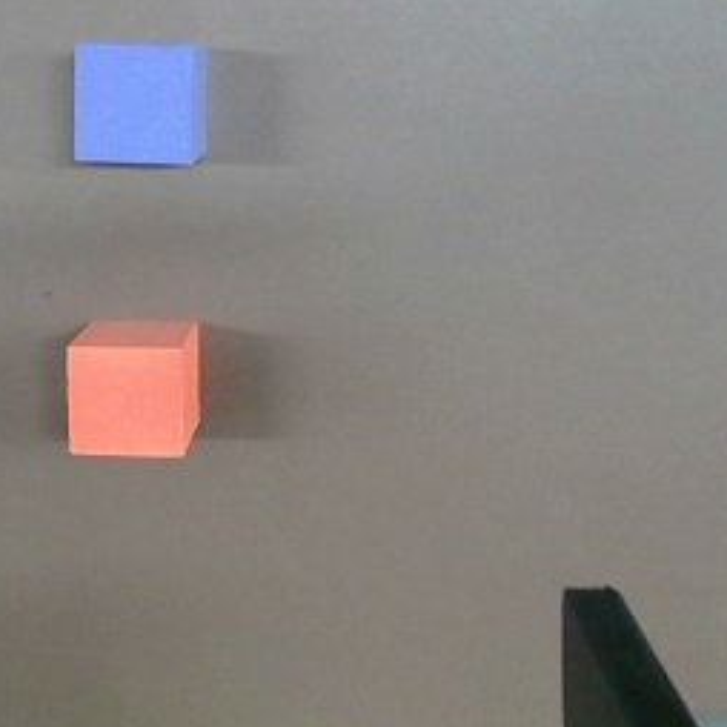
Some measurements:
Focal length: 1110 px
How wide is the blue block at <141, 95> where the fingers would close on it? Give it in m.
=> I'd say 0.07 metres.
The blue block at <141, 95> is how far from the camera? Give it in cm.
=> It's 56 centimetres away.
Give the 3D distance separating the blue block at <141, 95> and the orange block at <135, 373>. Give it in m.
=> Around 0.15 metres, point to point.
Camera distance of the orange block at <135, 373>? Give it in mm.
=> I'd say 583 millimetres.
